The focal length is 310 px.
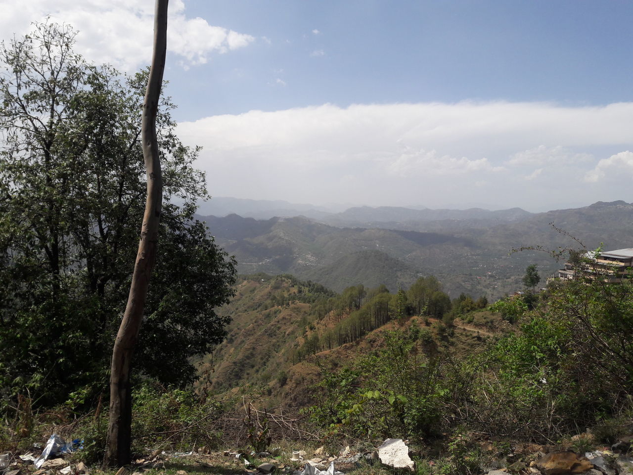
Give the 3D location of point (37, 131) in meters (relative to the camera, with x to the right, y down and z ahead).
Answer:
(-7.13, -2.70, 7.95)

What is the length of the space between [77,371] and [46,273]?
2.44 meters

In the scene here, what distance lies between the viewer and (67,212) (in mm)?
7215

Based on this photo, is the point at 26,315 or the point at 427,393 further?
the point at 26,315

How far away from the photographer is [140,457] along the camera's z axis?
3.98 metres

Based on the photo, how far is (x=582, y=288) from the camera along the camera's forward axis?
14.7 ft

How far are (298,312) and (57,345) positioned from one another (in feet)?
233

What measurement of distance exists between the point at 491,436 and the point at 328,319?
58.3m

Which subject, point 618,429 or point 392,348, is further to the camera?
point 392,348

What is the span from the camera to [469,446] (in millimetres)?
3918

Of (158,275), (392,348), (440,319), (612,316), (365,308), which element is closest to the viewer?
(612,316)

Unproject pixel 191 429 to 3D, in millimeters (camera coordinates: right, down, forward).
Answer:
(-1996, 3052, 4949)

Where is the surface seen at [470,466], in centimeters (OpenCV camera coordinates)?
(170, 253, 344)

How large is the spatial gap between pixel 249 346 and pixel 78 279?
198 ft

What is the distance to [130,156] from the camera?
844 centimetres

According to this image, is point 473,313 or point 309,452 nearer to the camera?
point 309,452

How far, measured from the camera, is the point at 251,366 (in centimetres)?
5662

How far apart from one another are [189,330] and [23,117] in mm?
6924

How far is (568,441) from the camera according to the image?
355 cm

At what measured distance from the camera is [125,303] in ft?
25.0

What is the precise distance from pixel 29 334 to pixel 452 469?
25.6 ft

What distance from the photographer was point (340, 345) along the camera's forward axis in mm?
45062

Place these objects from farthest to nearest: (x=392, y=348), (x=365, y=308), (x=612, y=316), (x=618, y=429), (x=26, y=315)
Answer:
(x=365, y=308), (x=26, y=315), (x=392, y=348), (x=612, y=316), (x=618, y=429)
